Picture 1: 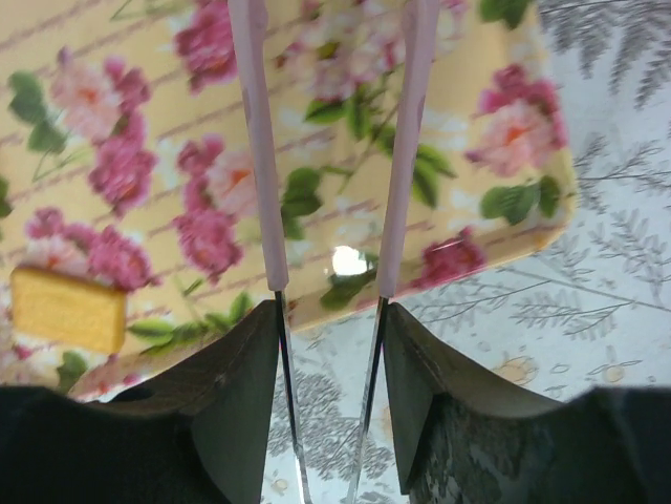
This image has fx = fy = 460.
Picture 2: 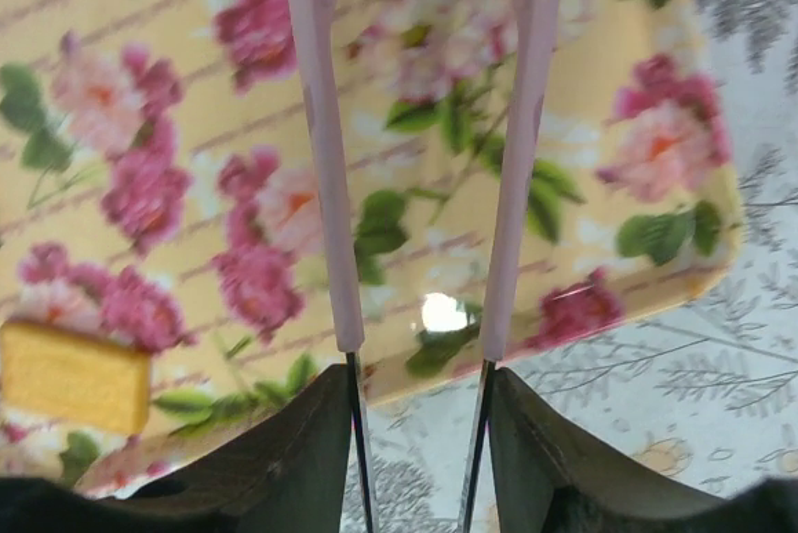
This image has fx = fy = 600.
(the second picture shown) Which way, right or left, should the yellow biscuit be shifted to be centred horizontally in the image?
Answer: right
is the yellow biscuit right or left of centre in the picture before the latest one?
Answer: left
